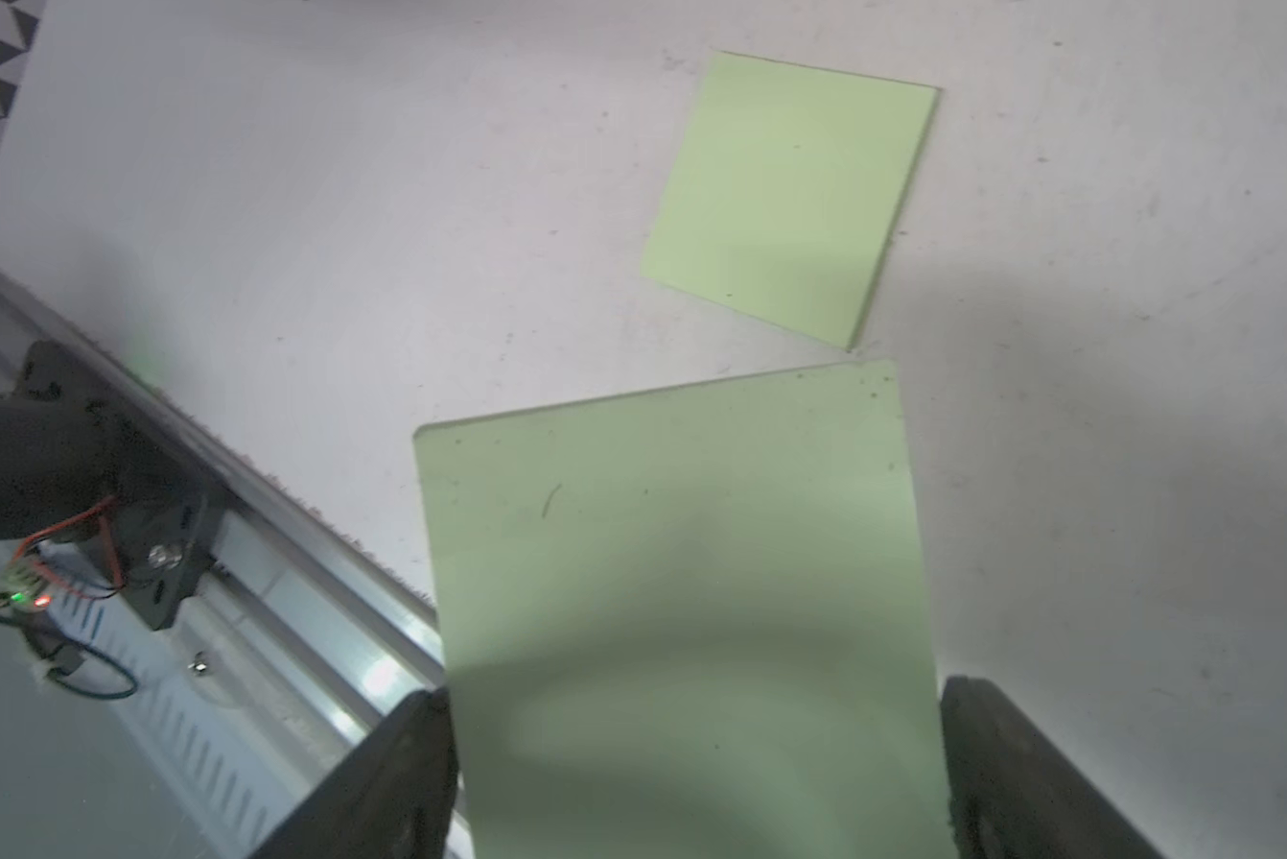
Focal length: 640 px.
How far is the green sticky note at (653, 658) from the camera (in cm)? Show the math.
True size ≈ 7.1 cm
Opposite edges: (450, 685), (928, 623)
Size in pixels = √((928 - 450)² + (685 - 623)²) = 482 px
Distance = focal length · true size / size in pixels = 640 · 7.1 / 482 = 9.4 cm
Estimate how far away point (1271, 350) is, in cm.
15.2
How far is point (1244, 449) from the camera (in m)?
0.15
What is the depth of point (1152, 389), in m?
0.16
